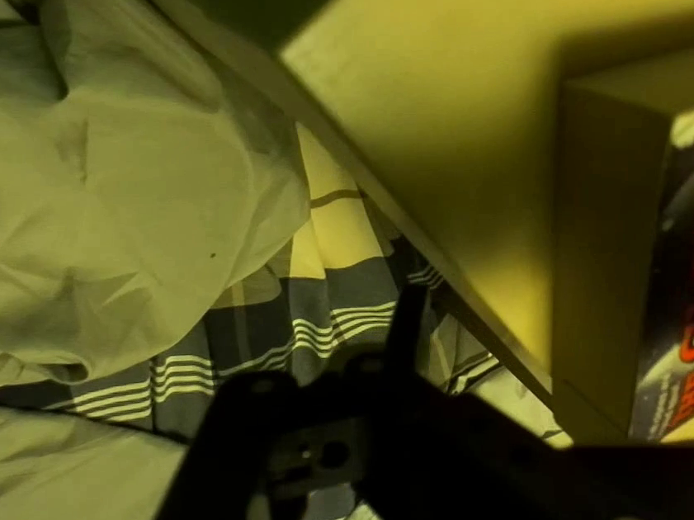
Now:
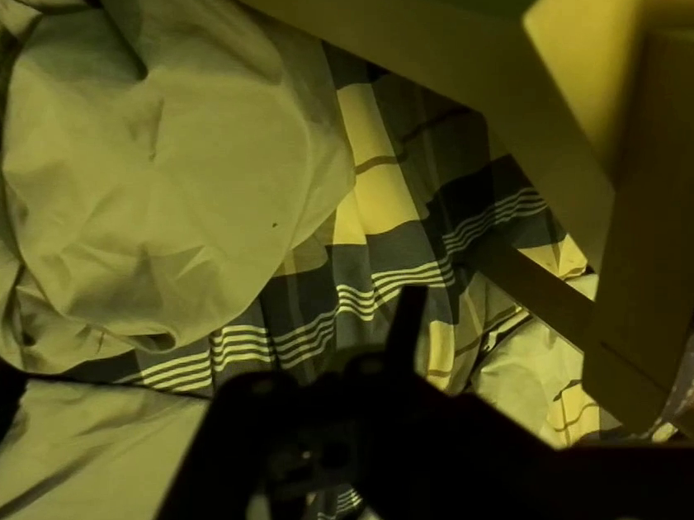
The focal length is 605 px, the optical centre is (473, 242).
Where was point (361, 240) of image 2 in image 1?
[319, 274]
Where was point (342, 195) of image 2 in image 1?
[294, 228]
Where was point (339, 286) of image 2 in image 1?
[296, 321]
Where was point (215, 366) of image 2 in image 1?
[156, 396]
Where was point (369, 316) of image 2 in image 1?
[326, 353]
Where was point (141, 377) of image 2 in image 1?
[73, 404]
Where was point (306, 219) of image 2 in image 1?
[253, 250]
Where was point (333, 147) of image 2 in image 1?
[282, 179]
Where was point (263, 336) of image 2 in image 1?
[208, 368]
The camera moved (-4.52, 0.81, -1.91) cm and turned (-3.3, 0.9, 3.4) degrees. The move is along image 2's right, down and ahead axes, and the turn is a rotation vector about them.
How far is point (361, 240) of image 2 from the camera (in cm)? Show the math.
Same point in image 1: (319, 274)
Lens distortion: small
With the camera's turn undone = (319, 274) rotated by (3.3, -0.9, -3.4) degrees = (310, 249)
Parallax in x = 310 - 361 = -51 px
Pixels from centre = 310 - 473 = -163 px
Depth = (focal length * move right - pixels from centre * move ahead) / parallax = (605 * (-4.52) - (-163) * (-1.91)) / (-51) = (-2734.6 - 311.33) / (-51) = -3045.93 / (-51) = 59.7 cm
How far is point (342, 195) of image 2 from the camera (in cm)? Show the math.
Same point in image 1: (294, 228)
Lens distortion: small
With the camera's turn undone = (294, 228) rotated by (3.3, -0.9, -3.4) degrees = (282, 204)
Parallax in x = 282 - 342 = -60 px
Pixels from centre = 282 - 473 = -191 px
Depth = (focal length * move right - pixels from centre * move ahead) / parallax = (605 * (-4.52) - (-191) * (-1.91)) / (-60) = (-2734.6 - 364.81) / (-60) = -3099.41 / (-60) = 51.7 cm
